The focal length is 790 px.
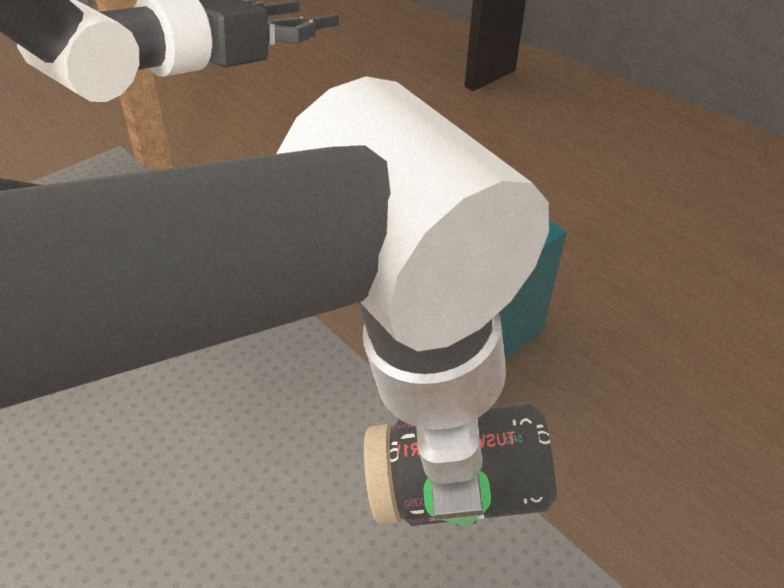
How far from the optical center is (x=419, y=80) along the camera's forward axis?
96.09 inches

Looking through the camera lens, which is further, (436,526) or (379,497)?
(436,526)

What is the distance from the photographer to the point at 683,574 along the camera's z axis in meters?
1.32

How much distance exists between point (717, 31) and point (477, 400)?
7.209 feet

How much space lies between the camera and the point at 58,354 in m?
0.20

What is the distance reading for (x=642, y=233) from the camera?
1.95 m

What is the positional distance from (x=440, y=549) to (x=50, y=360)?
1.471ft

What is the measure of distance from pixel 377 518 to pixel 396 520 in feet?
0.04

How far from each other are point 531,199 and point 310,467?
1.368ft

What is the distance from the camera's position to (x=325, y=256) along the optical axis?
0.26 m

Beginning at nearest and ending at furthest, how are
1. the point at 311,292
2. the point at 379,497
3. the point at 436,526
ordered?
the point at 311,292, the point at 379,497, the point at 436,526

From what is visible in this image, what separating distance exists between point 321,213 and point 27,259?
90mm

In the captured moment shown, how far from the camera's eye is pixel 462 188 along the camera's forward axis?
265mm

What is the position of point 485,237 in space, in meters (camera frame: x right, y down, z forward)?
(0.034, -0.020, 0.284)

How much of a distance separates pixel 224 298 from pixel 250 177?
1.61 inches

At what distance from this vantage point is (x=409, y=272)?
26.9 cm

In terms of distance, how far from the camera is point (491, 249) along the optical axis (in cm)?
29.0

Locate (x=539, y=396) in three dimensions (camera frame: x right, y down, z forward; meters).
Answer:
(0.296, 0.205, 1.580)

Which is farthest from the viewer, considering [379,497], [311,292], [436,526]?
[436,526]

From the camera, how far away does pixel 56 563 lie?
1.910 ft

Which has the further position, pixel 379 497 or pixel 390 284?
pixel 379 497

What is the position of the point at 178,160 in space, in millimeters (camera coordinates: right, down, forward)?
(-574, -358, 2113)
